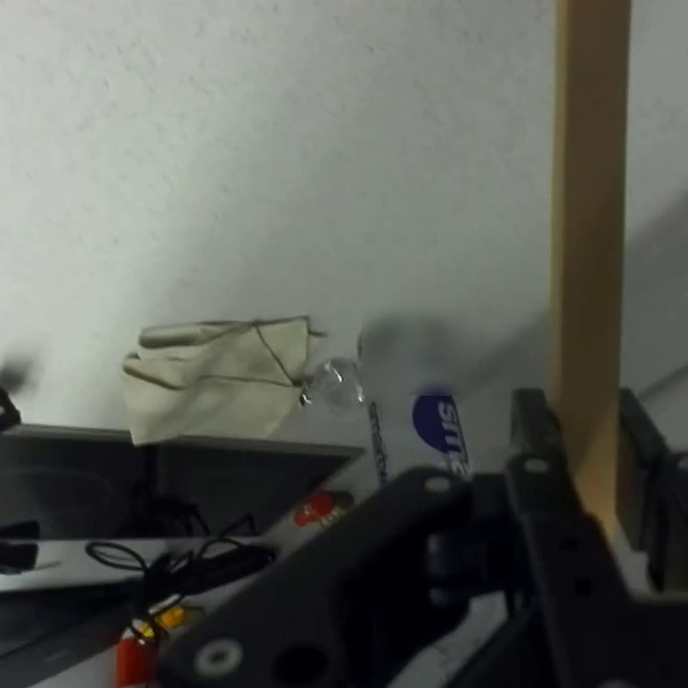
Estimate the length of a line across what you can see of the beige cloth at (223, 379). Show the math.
Physical size ≈ 15.1 cm
Opposite edges: (124, 385), (302, 376)
Size in pixels = √((302 - 124)² + (385 - 376)²) = 178 px
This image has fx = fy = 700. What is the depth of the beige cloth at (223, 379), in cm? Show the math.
Distance from the camera = focal length · physical size / size in pixels = 700 · 15.1 / 178 = 59.4 cm
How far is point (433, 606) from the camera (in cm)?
12.2
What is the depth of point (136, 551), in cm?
101.9
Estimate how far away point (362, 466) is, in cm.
91.2
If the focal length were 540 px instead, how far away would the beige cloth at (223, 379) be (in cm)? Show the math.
Distance from the camera = focal length · physical size / size in pixels = 540 · 15.1 / 178 = 45.8 cm
